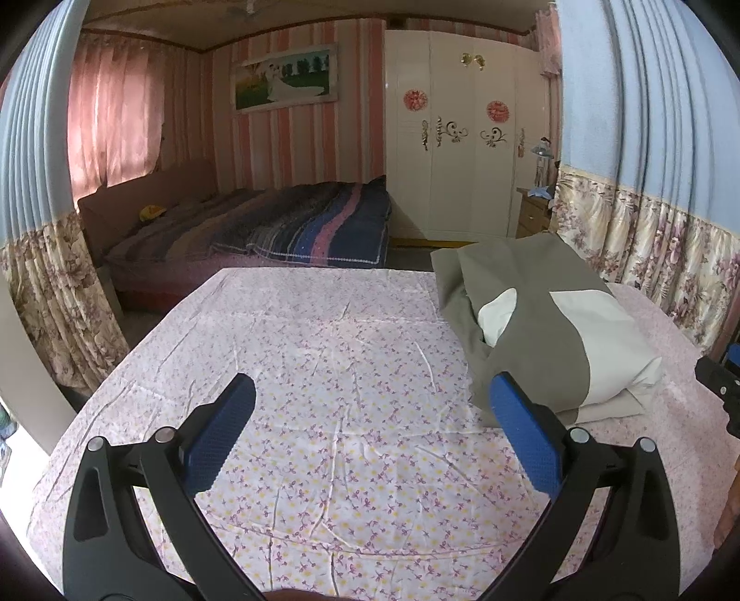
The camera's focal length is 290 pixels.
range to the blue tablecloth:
not in this picture
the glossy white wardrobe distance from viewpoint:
2.22 m
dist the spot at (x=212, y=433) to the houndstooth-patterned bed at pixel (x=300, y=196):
not in view
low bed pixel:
(x=259, y=231)
